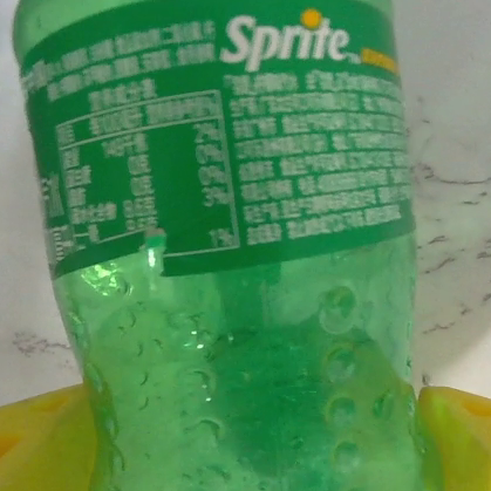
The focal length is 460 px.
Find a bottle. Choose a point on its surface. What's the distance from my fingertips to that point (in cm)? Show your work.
Where the fingertips would meet: pixel (265, 409), depth ≈ 9.3 cm
Bottle: pixel (213, 99), depth ≈ 6.7 cm
Ahead = object depth - fingertip depth = 6.7 - 9.3 = -2.6 cm
Right of the fingertips ≈ -0.8 cm
Down from the fingertips ≈ -5.5 cm
Total distance = √(ahead² + right² + down²) = √((-2.6)² + (-0.8)² + (-5.5)²) = 6.1 cm
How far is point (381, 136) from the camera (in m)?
0.078
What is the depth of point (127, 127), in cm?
6.8
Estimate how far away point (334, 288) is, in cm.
7.1
